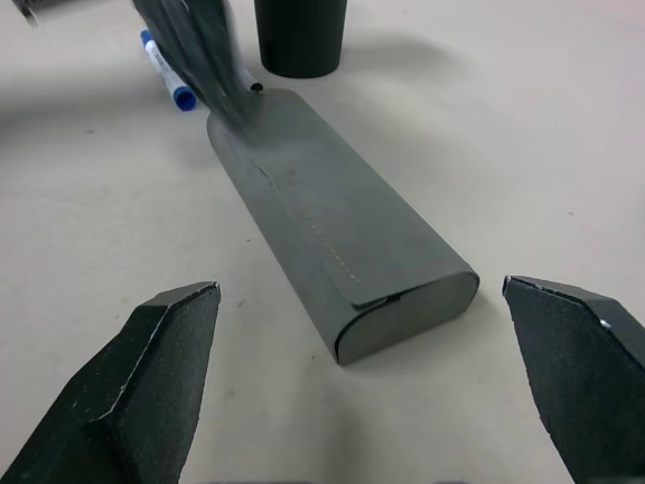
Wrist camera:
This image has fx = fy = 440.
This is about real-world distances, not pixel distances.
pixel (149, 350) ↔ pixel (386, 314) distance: 9 cm
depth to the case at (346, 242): 15 cm
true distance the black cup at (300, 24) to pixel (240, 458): 24 cm
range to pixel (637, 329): 7 cm
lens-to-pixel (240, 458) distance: 13 cm
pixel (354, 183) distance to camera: 18 cm
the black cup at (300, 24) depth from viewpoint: 27 cm
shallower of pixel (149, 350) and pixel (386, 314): pixel (149, 350)
